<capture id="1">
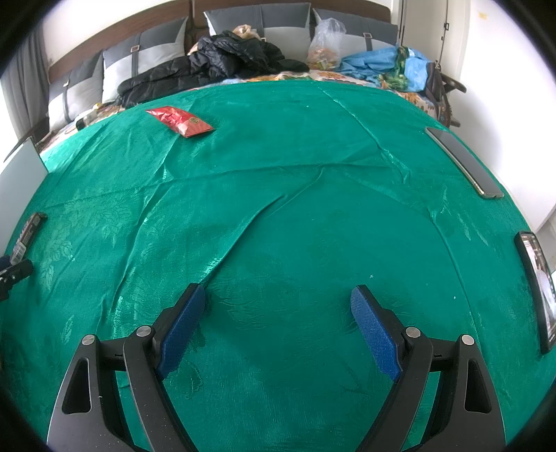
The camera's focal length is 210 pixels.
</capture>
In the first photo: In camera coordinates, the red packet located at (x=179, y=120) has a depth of 22.6 cm.
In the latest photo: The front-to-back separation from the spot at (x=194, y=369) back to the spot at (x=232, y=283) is 3.2 cm.
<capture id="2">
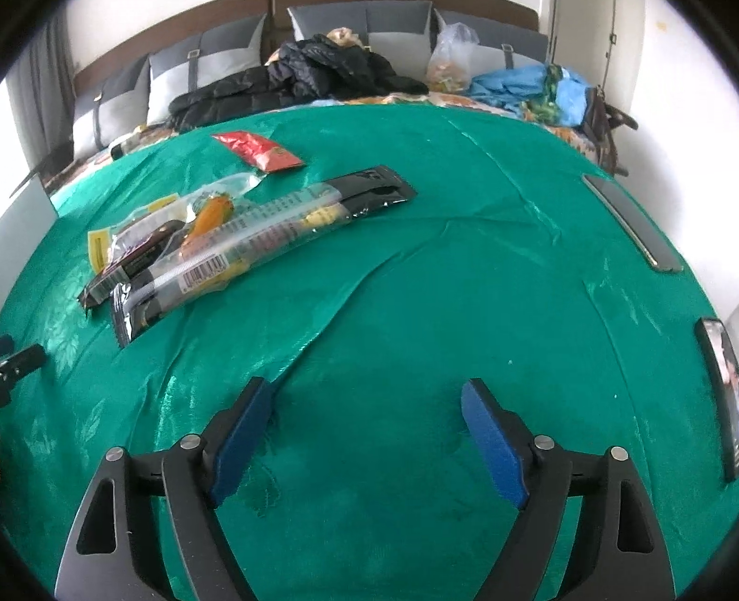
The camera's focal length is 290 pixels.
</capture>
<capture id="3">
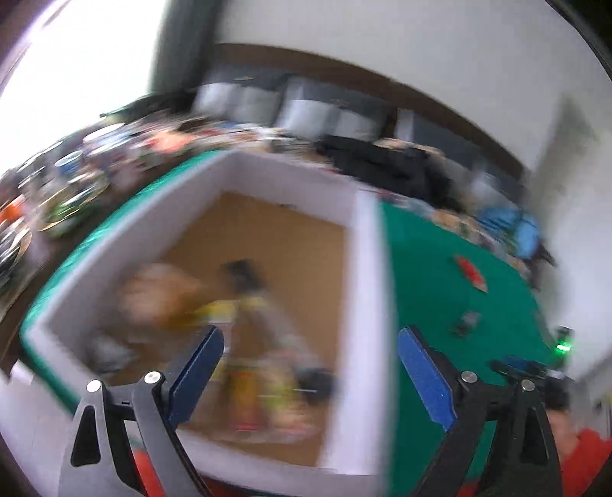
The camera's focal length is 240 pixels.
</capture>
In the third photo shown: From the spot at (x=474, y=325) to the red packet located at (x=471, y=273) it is 18.0 cm.
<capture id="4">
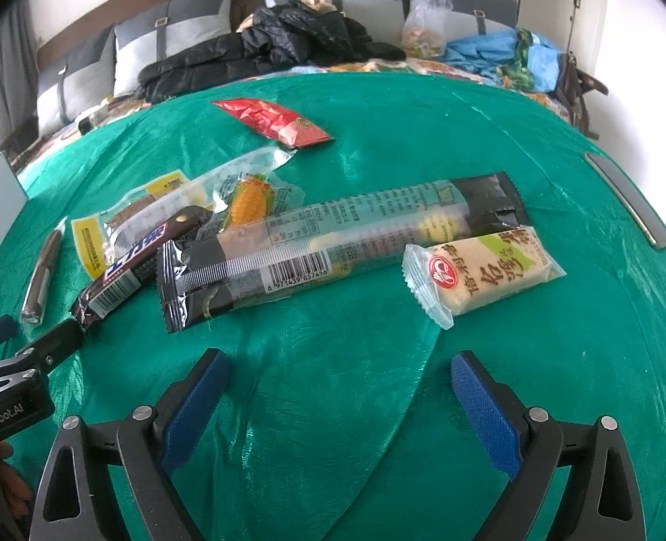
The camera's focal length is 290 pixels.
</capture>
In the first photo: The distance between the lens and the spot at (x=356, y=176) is 18.1 cm.
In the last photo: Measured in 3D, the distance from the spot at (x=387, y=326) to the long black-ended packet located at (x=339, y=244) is 4.2 cm.
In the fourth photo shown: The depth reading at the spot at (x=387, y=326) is 12.4 cm.
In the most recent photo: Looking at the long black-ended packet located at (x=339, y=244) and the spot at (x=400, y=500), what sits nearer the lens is the spot at (x=400, y=500).
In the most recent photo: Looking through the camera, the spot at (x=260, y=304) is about 13.2 cm away.
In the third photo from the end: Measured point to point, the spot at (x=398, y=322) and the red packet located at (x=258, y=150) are 21.6 cm apart.
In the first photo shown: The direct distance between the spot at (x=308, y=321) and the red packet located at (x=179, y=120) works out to 26.2 cm.
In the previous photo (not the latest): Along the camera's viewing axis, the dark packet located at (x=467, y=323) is 39.7 cm out.
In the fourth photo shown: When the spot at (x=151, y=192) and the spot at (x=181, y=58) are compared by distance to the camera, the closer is the spot at (x=151, y=192).
